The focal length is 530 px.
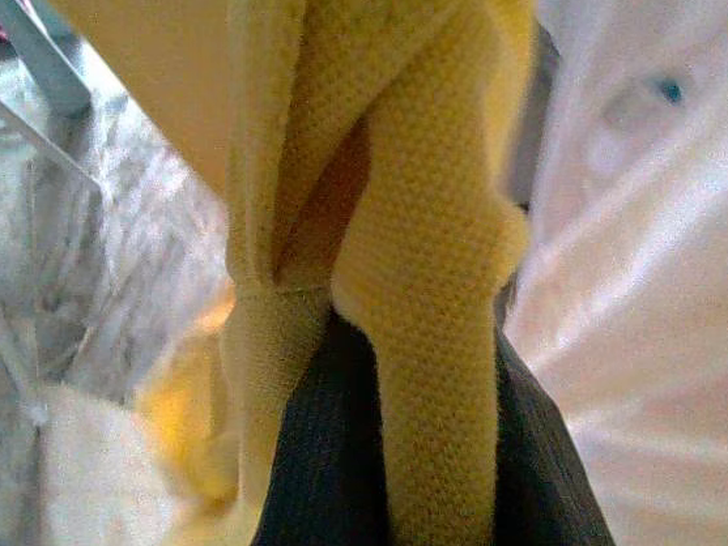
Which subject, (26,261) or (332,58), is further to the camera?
(26,261)

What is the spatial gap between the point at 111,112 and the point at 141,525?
78.1 centimetres

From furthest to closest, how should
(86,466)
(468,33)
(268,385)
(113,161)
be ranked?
(113,161) → (86,466) → (268,385) → (468,33)

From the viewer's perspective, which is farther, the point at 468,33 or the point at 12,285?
the point at 12,285

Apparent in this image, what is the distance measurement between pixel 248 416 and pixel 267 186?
0.151ft

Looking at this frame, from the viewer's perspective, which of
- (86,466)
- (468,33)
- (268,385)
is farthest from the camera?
(86,466)

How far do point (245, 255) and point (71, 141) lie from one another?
44.50 inches

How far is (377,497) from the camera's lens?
0.06 metres

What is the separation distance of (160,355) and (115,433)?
12.6cm

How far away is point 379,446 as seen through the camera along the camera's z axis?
0.06m

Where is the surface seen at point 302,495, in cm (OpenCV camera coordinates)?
(-0.6, 2.3, 5.5)

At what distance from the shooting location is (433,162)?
0.06 m

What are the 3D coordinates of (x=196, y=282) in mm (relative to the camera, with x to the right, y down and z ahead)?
(-282, 16, 878)

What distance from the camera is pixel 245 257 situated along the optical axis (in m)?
0.07

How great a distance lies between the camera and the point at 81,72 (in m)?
1.10

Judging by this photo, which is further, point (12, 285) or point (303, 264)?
point (12, 285)

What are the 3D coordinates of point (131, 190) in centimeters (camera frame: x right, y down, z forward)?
(-43.4, -15.5, 96.1)

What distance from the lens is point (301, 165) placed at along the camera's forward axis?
0.06 m

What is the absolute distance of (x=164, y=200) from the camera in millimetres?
950

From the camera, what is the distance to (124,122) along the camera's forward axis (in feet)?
3.40

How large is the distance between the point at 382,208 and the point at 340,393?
0.02 meters

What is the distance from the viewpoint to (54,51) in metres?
0.94
